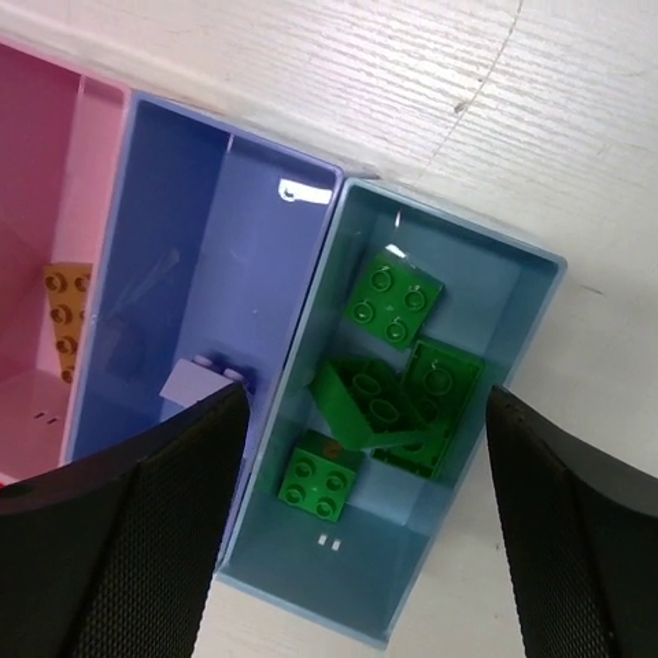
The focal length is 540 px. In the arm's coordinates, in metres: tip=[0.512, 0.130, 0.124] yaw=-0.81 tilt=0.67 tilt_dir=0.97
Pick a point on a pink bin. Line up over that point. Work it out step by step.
Pink bin: at (36, 124)
Where the gripper would land: (404, 332)
Offset right in the picture ≈ -0.161 m
Offset up in the picture ≈ 0.085 m
Picture right, in the arm's axes = (cos(yaw), sin(yaw)) = (cos(-0.81), sin(-0.81)) = (0.689, -0.724)
Picture up, in the arm's axes = (-sin(yaw), cos(yaw)) = (0.724, 0.689)
Move = offset right × picture right + offset up × picture up = -0.161 × (0.689, -0.724) + 0.085 × (0.724, 0.689) = (-0.049, 0.175) m
Goal = tip + move = (0.512, 0.130) + (-0.049, 0.175) = (0.463, 0.305) m
Distance to move = √((-0.049)² + 0.175²) = 0.182 m
Lined up before the move (within 0.02 m)? 0.182 ≥ 0.02, so no
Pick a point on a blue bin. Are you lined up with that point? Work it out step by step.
Blue bin: at (352, 583)
Where the gripper would land: (404, 332)
Offset right in the picture ≈ -0.018 m
Offset up in the picture ≈ -0.107 m
Picture right, in the arm's axes = (cos(yaw), sin(yaw)) = (cos(-0.81), sin(-0.81)) = (0.689, -0.724)
Picture up, in the arm's axes = (-sin(yaw), cos(yaw)) = (0.724, 0.689)
Move = offset right × picture right + offset up × picture up = -0.018 × (0.689, -0.724) + (-0.107) × (0.724, 0.689) = (-0.090, -0.061) m
Goal = tip + move = (0.512, 0.130) + (-0.090, -0.061) = (0.422, 0.069) m
Distance to move = √((-0.090)² + (-0.061)²) = 0.109 m
Lined up (within 0.02 m)? 0.109 ≥ 0.02, so no
